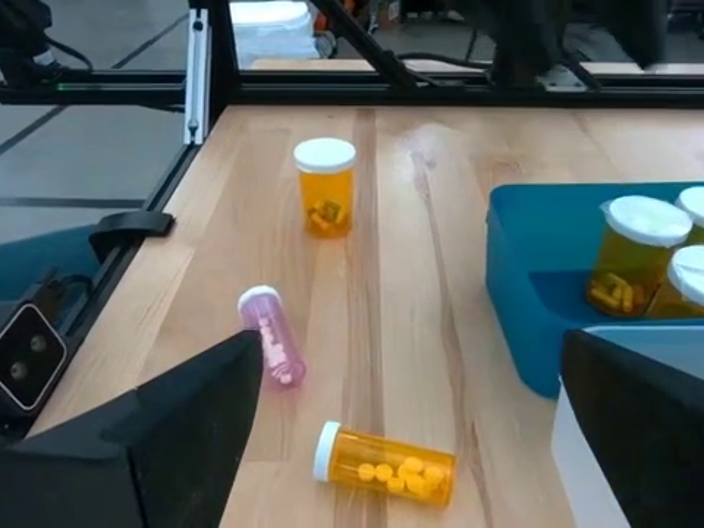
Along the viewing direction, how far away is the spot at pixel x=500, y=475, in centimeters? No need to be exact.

23 cm.

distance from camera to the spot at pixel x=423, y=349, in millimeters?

287 mm.

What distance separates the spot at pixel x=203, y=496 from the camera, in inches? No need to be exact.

3 in.

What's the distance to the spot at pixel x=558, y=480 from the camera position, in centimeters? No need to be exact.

22 cm.

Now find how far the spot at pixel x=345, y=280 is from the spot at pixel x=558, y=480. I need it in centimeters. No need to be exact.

18 cm.

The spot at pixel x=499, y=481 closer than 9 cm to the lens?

No.

